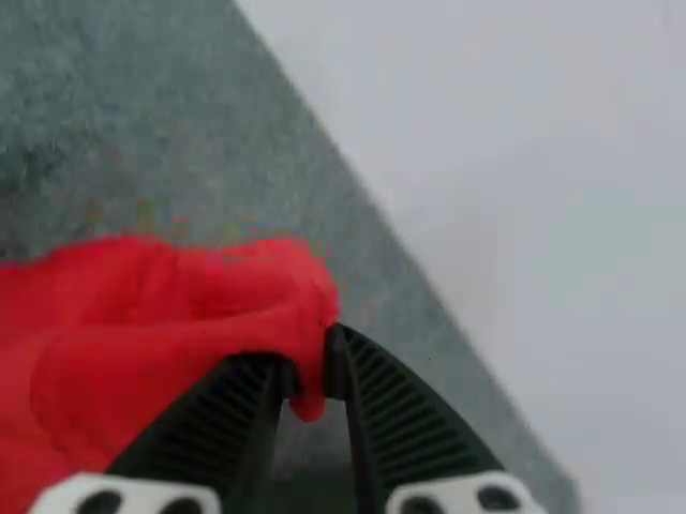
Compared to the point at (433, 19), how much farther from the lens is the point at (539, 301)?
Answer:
3.5 inches
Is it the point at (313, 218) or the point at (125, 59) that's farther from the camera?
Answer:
the point at (313, 218)
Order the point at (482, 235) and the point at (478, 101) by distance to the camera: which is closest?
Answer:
the point at (478, 101)
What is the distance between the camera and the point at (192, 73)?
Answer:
17.2 inches
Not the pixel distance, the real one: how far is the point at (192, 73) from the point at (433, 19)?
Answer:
8.5 inches
